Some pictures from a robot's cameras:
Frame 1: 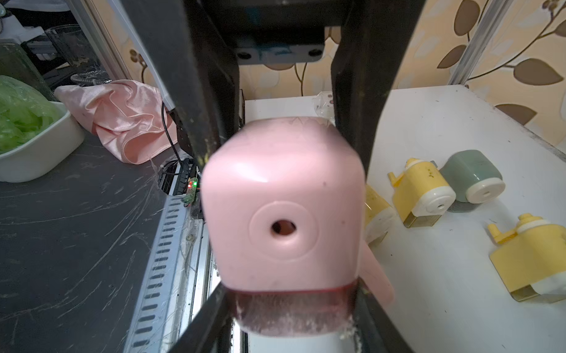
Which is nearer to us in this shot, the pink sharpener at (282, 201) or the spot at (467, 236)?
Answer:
The pink sharpener at (282, 201).
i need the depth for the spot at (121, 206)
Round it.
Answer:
36 centimeters.
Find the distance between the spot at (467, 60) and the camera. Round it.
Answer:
61 centimeters.
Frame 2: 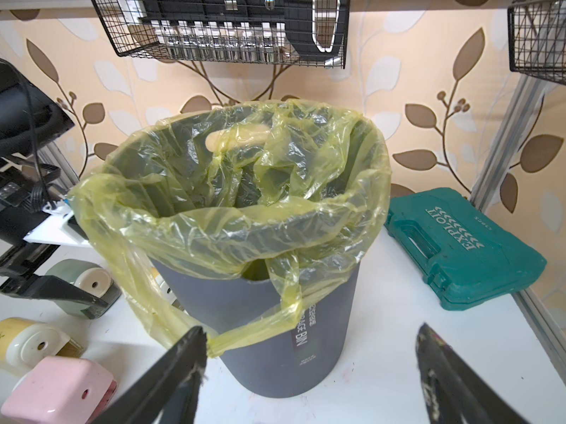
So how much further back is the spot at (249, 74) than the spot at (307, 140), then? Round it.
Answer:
28 centimeters.
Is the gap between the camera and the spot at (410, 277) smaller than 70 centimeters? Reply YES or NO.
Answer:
YES.
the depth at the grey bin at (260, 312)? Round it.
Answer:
16 centimeters.
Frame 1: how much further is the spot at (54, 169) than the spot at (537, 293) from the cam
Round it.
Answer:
18 centimeters.
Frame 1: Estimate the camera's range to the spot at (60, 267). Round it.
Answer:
30 centimeters.
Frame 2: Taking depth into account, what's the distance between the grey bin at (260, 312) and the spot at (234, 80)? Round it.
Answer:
51 centimeters.
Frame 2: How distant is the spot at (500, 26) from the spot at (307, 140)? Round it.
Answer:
46 centimeters.
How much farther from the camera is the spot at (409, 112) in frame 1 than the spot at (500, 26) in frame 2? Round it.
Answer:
16 centimeters.
